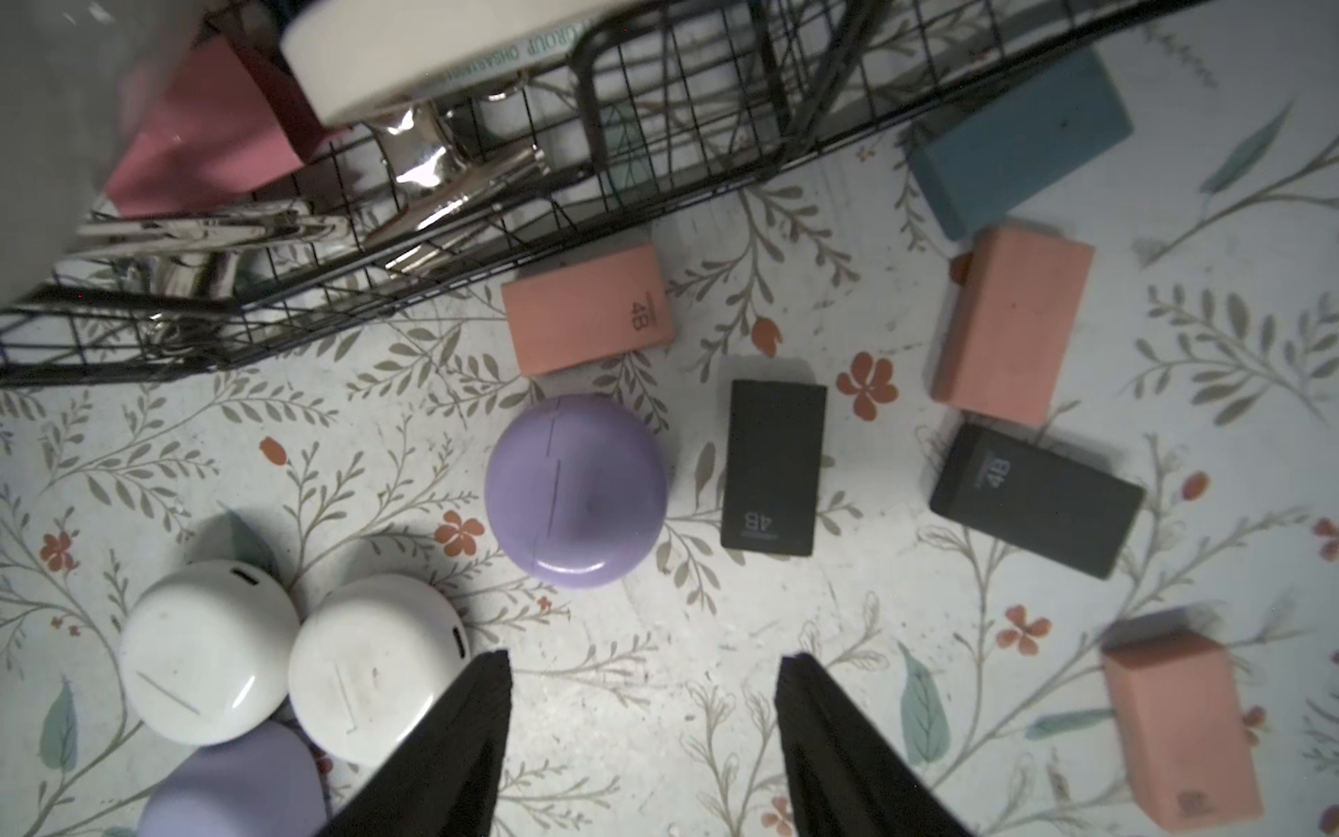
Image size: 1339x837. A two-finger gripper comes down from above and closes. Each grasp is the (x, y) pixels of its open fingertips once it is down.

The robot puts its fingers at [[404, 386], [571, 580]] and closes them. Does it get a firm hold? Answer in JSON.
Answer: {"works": false, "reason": "slips"}

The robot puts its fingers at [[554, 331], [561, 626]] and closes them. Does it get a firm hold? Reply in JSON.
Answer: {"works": true}

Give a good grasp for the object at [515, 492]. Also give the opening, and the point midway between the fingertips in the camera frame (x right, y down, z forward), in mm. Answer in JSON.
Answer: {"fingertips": [[492, 388], [673, 576]], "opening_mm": 72, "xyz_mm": [-19, 19, 135]}

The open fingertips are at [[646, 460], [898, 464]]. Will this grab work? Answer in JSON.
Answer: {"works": false, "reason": "blocked"}

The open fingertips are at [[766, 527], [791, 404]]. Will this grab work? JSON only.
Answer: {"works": false, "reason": "too_narrow"}

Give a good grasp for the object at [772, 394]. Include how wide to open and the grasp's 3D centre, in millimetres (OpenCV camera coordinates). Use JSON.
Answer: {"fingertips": [[767, 598], [780, 326]], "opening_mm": 73, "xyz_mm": [35, 15, 133]}

